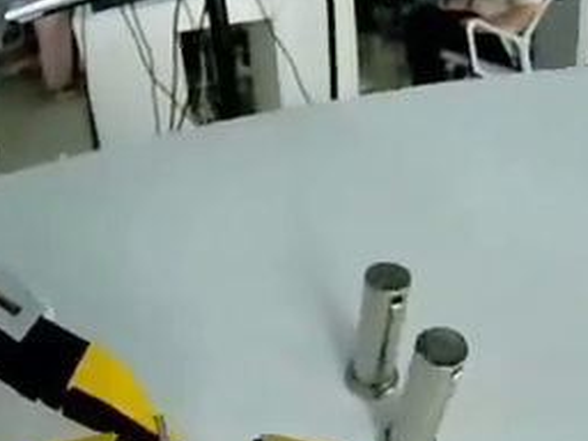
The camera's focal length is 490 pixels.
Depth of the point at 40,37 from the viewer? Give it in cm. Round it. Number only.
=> 304
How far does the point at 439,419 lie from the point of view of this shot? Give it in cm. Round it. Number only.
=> 18
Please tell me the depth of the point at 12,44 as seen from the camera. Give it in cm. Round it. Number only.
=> 390
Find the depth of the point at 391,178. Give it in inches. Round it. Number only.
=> 16
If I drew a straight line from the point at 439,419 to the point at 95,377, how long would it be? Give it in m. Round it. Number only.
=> 0.13
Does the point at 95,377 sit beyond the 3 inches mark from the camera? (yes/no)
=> Yes.
